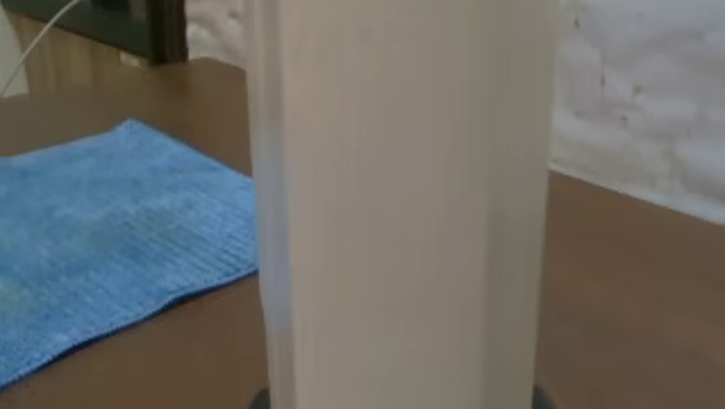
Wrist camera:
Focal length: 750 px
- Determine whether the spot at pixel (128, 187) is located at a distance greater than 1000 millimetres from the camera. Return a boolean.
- false
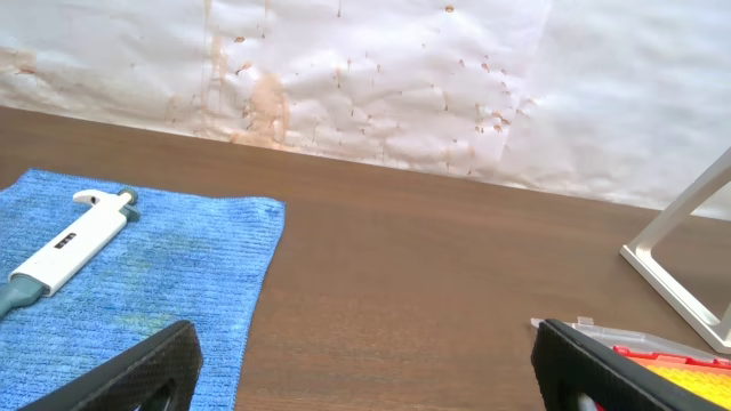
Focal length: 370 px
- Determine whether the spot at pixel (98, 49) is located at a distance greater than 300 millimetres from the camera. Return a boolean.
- true
